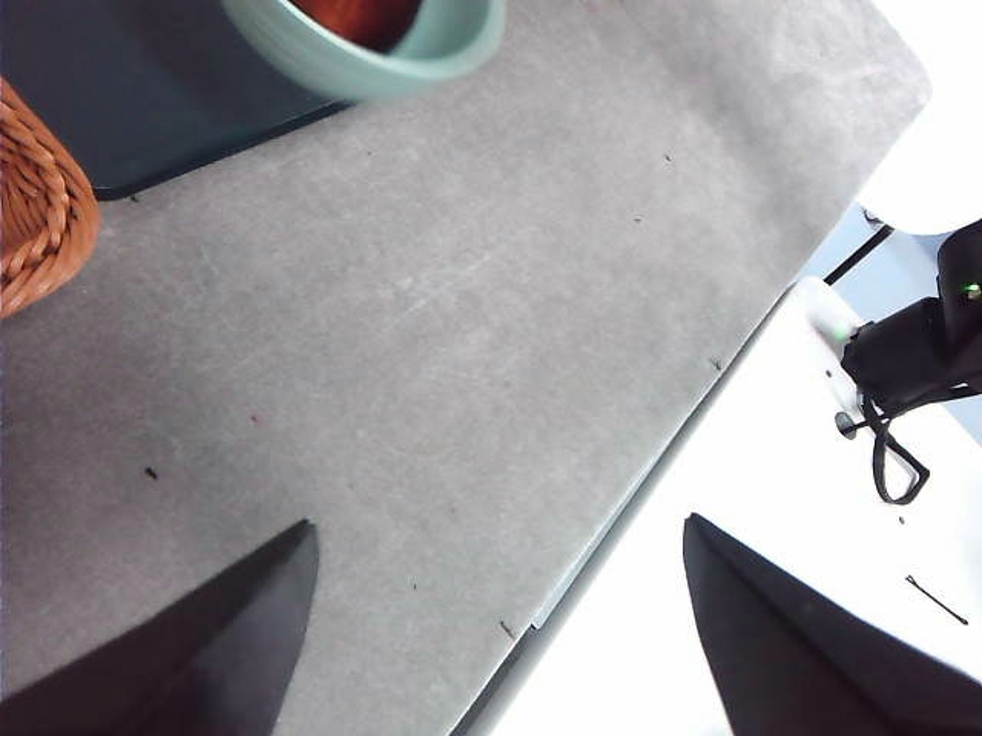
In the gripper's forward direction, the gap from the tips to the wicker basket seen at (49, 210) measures 4.8 inches.
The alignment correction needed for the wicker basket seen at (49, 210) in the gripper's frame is 5.8 inches to the left and 1.6 inches up.
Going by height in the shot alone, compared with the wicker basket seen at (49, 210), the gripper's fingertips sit lower.
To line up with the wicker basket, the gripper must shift left.
